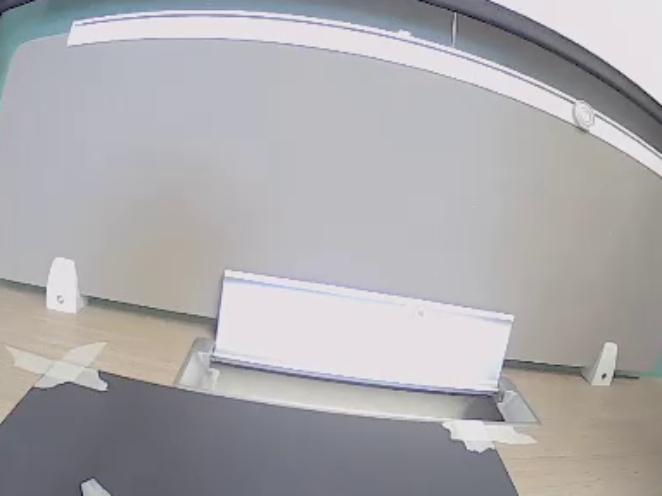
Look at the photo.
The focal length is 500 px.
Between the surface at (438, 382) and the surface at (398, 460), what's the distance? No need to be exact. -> Approximately 183 millimeters.
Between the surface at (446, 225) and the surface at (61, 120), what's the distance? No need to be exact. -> Approximately 430 millimeters.
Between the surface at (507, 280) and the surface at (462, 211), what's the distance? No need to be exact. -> Approximately 95 millimeters.
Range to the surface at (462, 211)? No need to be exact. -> Its depth is about 486 millimeters.
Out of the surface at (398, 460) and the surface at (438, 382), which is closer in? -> The surface at (398, 460) is the nearer one.
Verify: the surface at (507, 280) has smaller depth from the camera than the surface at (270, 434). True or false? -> False
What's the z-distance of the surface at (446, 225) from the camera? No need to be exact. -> The surface at (446, 225) sits about 488 millimeters away.
